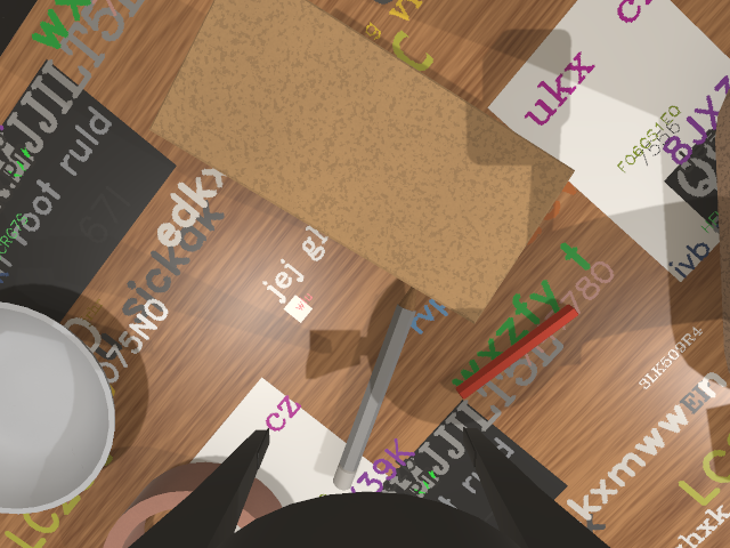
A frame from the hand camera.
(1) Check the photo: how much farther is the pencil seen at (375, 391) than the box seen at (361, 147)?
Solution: 3.3 in
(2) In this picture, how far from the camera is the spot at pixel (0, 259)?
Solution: 8.2 in
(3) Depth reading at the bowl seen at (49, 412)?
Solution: 8.5 in
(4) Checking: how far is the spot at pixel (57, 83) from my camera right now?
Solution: 7.7 in
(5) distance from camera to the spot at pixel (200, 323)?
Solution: 8.3 in
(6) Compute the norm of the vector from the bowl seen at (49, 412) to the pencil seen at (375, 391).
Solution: 7.0 in
